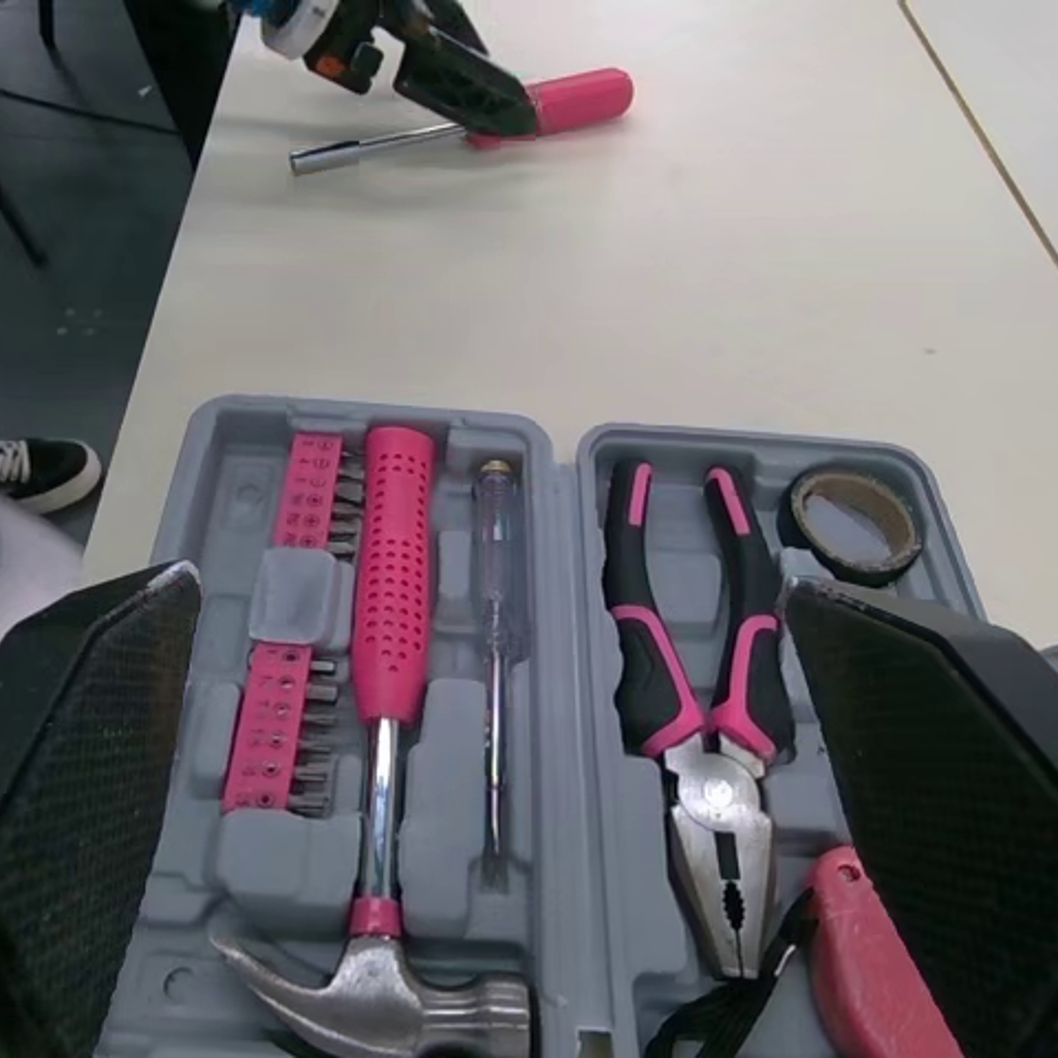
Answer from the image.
### is the perforated pink handle at pixel column 393, row 578 over 10 mm wide
Yes.

